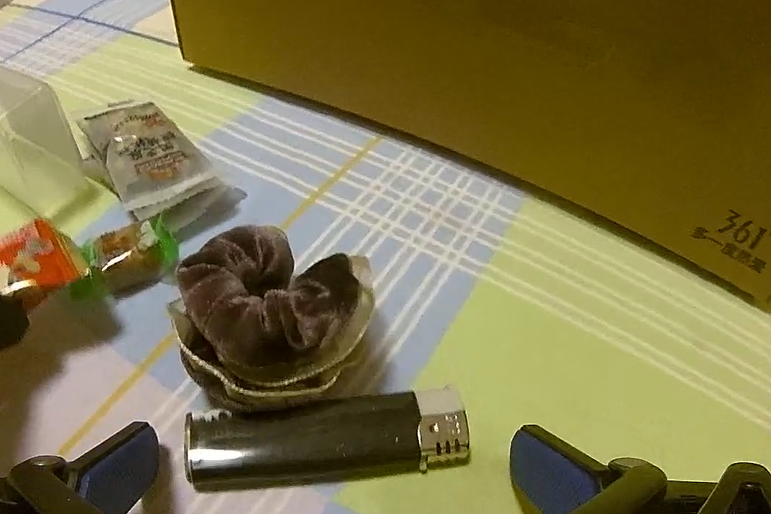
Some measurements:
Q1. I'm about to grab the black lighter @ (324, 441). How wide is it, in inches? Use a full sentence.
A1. The true width of the black lighter @ (324, 441) is 0.9 in.

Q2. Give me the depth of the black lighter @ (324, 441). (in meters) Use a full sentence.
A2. The depth of the black lighter @ (324, 441) is 0.148 m.

